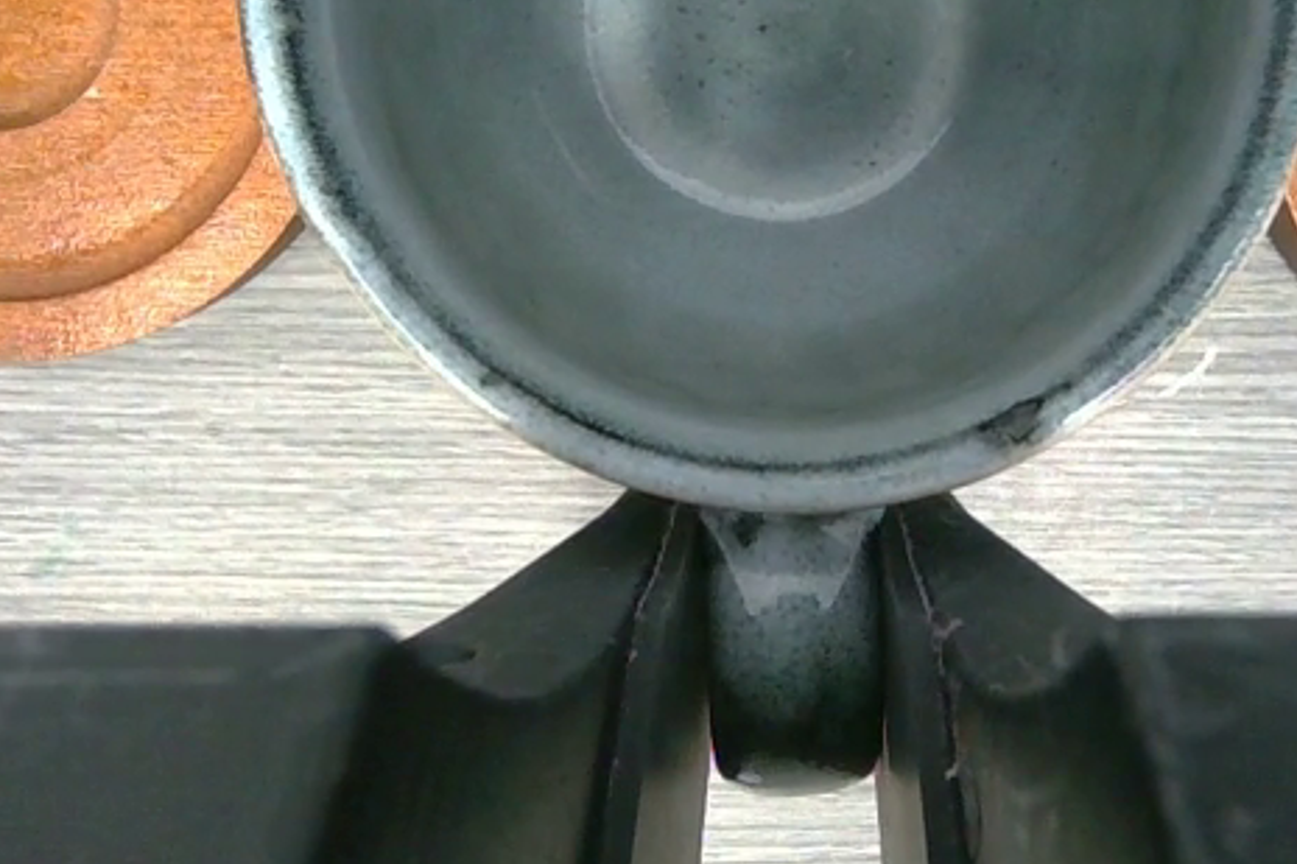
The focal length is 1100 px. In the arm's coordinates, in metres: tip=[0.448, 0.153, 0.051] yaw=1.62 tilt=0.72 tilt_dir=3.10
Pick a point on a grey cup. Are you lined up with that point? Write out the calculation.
Grey cup: at (786, 37)
Going straight down, the gripper lands at: (790, 448)
Error right in the picture ≈ -0.001 m
Error up in the picture ≈ 0.052 m
Picture right, in the arm's axes = (cos(yaw), sin(yaw)) = (cos(1.62), sin(1.62)) = (-0.049, 0.999)
Picture up, in the arm's axes = (-sin(yaw), cos(yaw)) = (-0.999, -0.049)
Move = error right × picture right + error up × picture up = -0.001 × (-0.049, 0.999) + 0.052 × (-0.999, -0.049) = (-0.052, -0.004) m
New position = tip + move = (0.448, 0.153) + (-0.052, -0.004) = (0.396, 0.149) m
Distance to move = √((-0.052)² + (-0.004)²) = 0.052 m
Lined up (within 0.02 m)? 0.052 ≥ 0.02, so no
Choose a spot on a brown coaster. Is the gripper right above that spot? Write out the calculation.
Brown coaster: at (104, 180)
Going straight down, the gripper lands at: (790, 448)
Error right in the picture ≈ -0.099 m
Error up in the picture ≈ 0.037 m
Picture right, in the arm's axes = (cos(yaw), sin(yaw)) = (cos(1.62), sin(1.62)) = (-0.049, 0.999)
Picture up, in the arm's axes = (-sin(yaw), cos(yaw)) = (-0.999, -0.049)
Move = error right × picture right + error up × picture up = -0.099 × (-0.049, 0.999) + 0.037 × (-0.999, -0.049) = (-0.032, -0.101) m
New position = tip + move = (0.448, 0.153) + (-0.032, -0.101) = (0.416, 0.052) m
Distance to move = √((-0.032)² + (-0.101)²) = 0.106 m
Lined up (within 0.02 m)? 0.106 ≥ 0.02, so no
